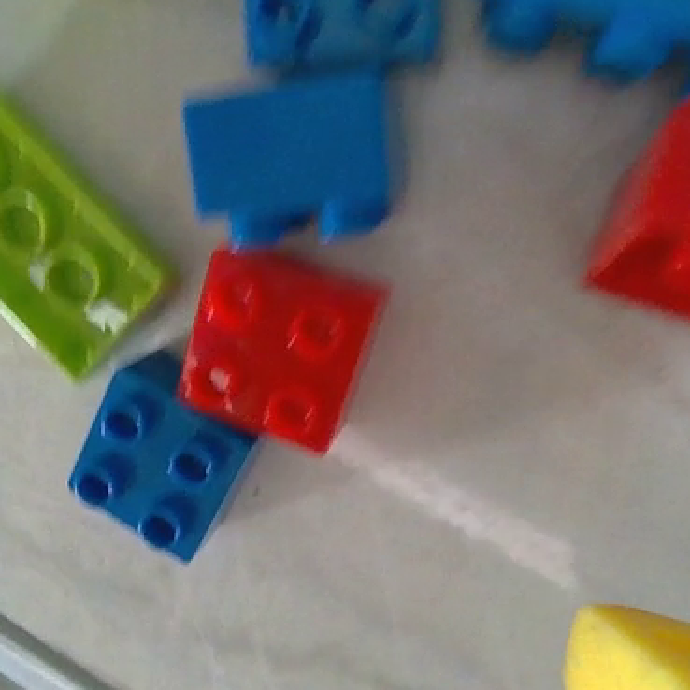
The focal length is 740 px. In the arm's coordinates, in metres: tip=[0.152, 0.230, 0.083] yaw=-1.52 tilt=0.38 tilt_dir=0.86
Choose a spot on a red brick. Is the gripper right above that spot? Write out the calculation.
Red brick: pixel (281, 346)
Going straight down, the gripper lands at: (359, 475)
Gap right in the image ≈ -0.010 m
Gap up in the image ≈ 0.031 m
Image right, in the arm's axes = (cos(yaw), sin(yaw)) = (cos(-1.52), sin(-1.52)) = (0.051, -0.999)
Image up, in the arm's axes = (-sin(yaw), cos(yaw)) = (0.999, 0.051)
Move = gap right × image right + gap up × image up = -0.010 × (0.051, -0.999) + 0.031 × (0.999, 0.051) = (0.030, 0.012) m
Goal = tip + move = (0.152, 0.230) + (0.030, 0.012) = (0.182, 0.242) m
Length of the move = √(0.030² + 0.012²) = 0.032 m
Lined up (within 0.02 m)? 0.032 ≥ 0.02, so no
